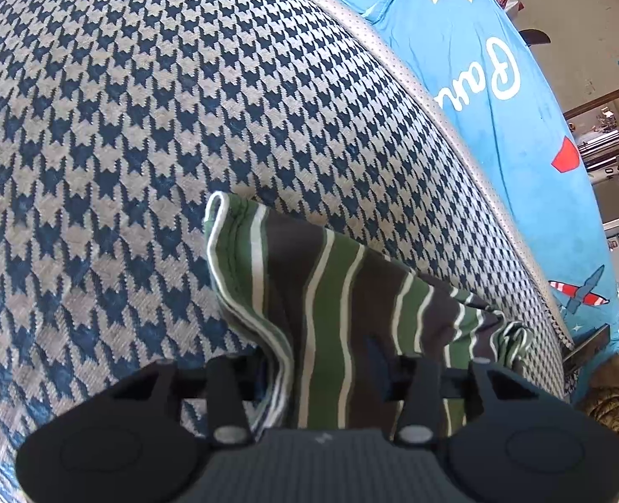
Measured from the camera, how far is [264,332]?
143 millimetres

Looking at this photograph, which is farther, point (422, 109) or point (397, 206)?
point (422, 109)

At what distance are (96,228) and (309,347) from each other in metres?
0.128

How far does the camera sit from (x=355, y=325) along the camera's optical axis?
18.2 centimetres

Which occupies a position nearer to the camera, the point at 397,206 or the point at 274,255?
the point at 274,255

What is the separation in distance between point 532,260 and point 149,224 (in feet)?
1.979

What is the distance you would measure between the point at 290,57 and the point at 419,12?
238mm

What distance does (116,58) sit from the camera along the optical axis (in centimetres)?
15.6

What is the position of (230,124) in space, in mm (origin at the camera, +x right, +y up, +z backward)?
(-54, 87, -199)

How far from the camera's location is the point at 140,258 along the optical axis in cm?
14.1

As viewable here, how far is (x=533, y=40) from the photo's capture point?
122.4cm

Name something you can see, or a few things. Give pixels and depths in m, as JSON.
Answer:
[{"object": "green-and-brown striped cotton garment", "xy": [337, 298], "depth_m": 0.180}]

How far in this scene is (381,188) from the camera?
26.5 centimetres

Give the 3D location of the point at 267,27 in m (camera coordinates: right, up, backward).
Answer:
(-0.042, 0.215, -0.243)

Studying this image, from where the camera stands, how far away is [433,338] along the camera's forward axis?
0.223m

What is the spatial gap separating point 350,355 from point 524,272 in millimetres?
430

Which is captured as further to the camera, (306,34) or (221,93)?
(306,34)

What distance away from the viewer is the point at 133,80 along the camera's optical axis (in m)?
0.162
